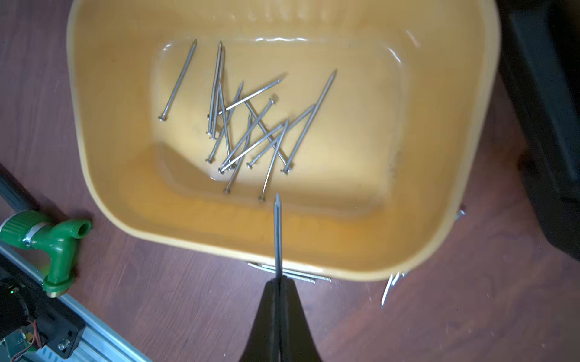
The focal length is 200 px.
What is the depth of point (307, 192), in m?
0.19
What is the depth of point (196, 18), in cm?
15.8
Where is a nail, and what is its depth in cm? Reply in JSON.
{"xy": [162, 117], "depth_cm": 19.7}
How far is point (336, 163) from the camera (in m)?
0.18
